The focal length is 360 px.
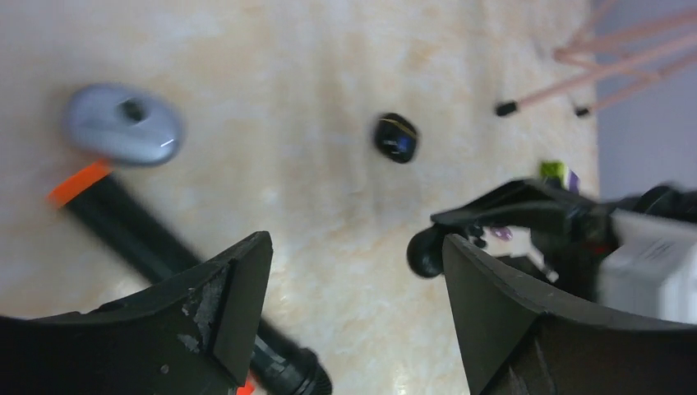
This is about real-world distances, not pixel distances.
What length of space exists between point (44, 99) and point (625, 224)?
13.47 inches

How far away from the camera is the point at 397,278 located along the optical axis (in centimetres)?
38.7

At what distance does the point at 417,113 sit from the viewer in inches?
15.89

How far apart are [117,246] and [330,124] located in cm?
19.7

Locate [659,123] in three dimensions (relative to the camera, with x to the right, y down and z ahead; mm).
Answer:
(605, -146, 696)

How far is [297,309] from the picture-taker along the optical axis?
313mm

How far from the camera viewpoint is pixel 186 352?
78 millimetres

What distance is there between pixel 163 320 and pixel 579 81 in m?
0.531

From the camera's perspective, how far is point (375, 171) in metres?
0.366

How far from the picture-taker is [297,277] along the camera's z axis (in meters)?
0.313

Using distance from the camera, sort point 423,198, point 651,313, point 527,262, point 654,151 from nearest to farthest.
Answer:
1. point 651,313
2. point 527,262
3. point 423,198
4. point 654,151

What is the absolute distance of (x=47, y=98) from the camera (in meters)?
0.210

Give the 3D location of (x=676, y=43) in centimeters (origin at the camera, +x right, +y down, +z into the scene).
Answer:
(36.8, -17.6, 40.2)

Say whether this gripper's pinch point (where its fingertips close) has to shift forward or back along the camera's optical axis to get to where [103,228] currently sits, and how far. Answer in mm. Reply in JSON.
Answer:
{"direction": "forward", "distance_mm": 55}

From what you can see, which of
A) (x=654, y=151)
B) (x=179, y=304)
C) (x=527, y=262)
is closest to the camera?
(x=179, y=304)

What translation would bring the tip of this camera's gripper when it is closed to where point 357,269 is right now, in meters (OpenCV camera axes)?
(0.003, 0.052, 0.204)

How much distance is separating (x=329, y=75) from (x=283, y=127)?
0.071 meters

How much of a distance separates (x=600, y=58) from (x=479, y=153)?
1.609 ft

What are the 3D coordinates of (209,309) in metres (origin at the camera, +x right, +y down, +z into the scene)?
(-0.037, 0.028, 0.089)

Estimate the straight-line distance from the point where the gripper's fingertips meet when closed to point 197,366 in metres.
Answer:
0.078

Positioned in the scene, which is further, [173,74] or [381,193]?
[381,193]

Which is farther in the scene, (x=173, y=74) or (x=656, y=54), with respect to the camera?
(x=656, y=54)

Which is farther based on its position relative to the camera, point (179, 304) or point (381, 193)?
point (381, 193)

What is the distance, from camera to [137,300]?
79 mm

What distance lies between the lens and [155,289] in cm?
8.8

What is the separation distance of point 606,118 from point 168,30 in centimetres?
84.6

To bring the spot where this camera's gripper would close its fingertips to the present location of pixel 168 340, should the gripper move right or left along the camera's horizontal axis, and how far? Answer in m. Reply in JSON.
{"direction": "left", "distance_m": 0.037}
